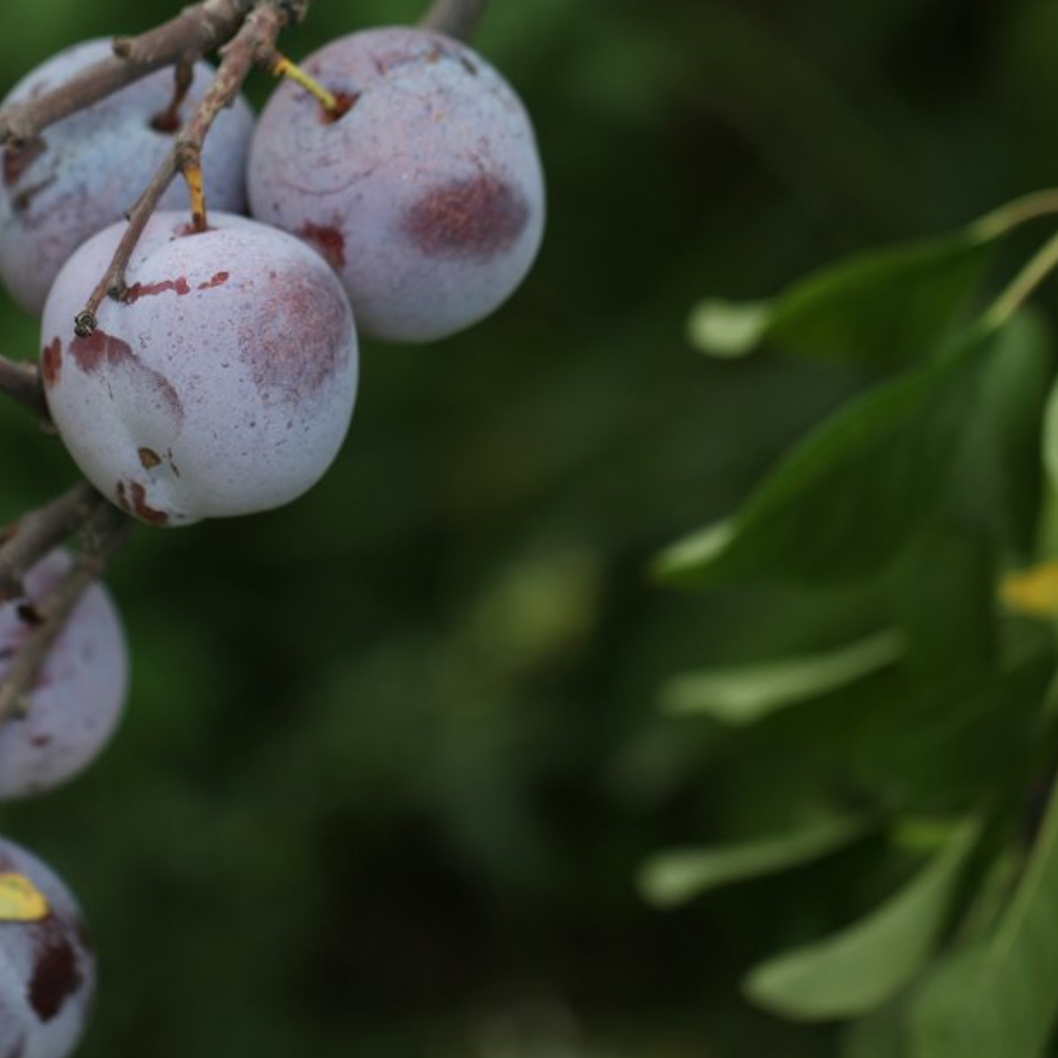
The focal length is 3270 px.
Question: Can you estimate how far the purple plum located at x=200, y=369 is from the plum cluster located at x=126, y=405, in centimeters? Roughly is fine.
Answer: 1 cm.

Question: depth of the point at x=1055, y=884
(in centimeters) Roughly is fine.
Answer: 51 cm.

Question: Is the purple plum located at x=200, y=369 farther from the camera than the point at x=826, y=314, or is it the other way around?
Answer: The point at x=826, y=314.

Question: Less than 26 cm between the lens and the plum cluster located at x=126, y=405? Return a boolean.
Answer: False

